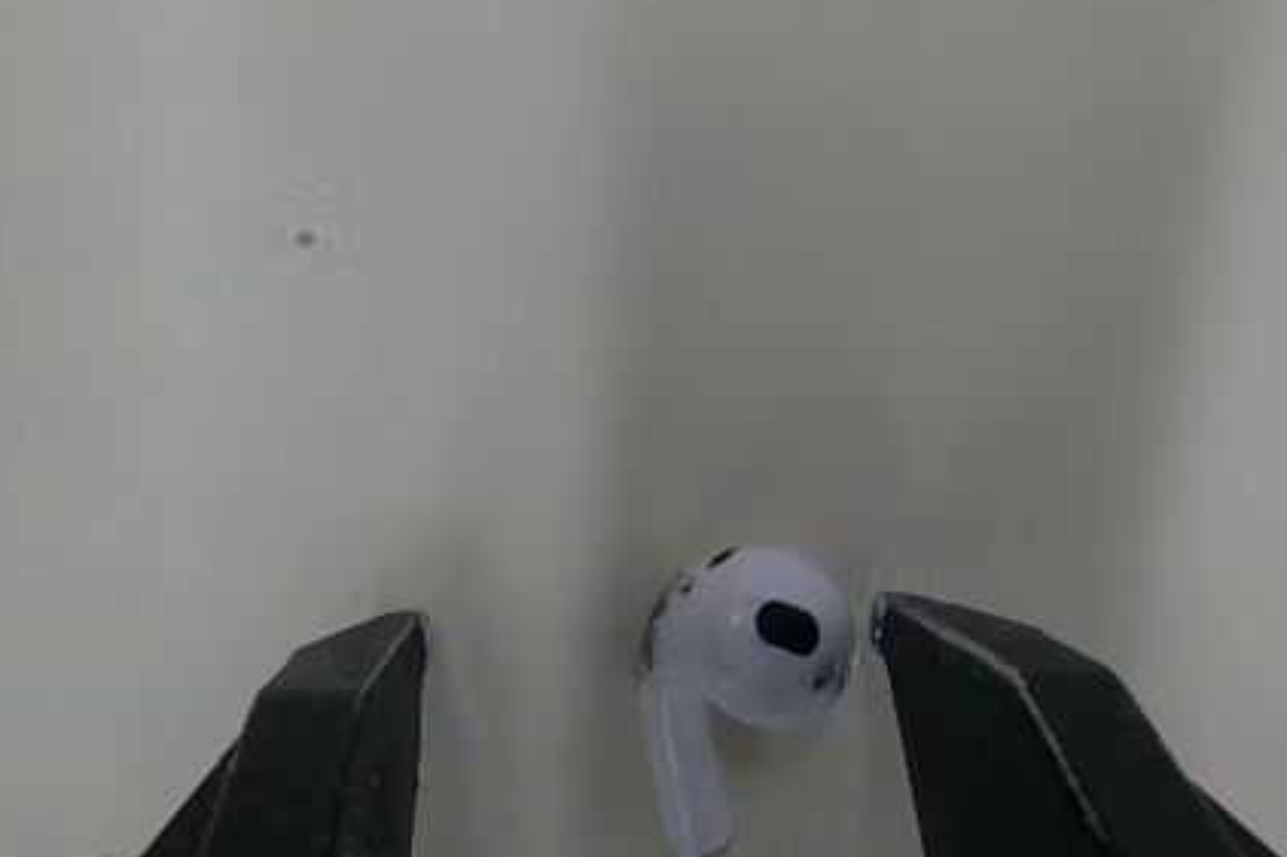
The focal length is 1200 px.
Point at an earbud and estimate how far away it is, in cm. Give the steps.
Location: (736, 663)
Edge pixels: (641, 702), (840, 702)
Apparent size = 840 - 641 = 199 px
Real size ≈ 1.7 cm
Distance = focal length × real size / apparent size = 1200 × 1.7 / 199 = 10.3 cm
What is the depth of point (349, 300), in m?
0.097
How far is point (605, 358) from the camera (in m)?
0.099
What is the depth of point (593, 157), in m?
0.095
